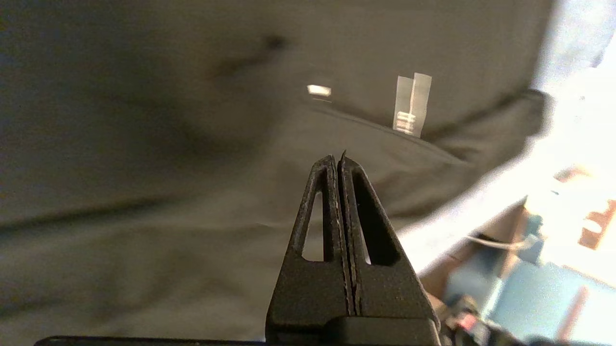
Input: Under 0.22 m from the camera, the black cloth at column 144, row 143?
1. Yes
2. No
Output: 1
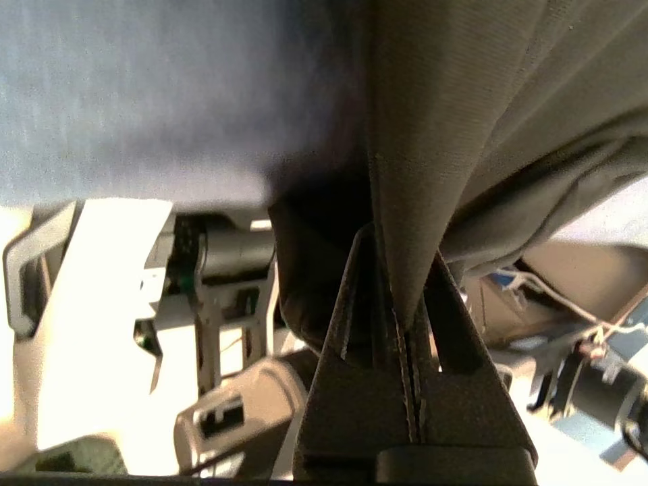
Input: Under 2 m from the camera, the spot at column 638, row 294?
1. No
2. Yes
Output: 2
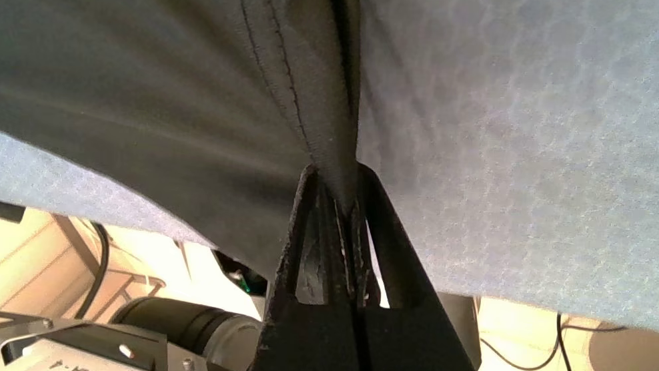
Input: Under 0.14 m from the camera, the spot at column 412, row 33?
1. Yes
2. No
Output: 1
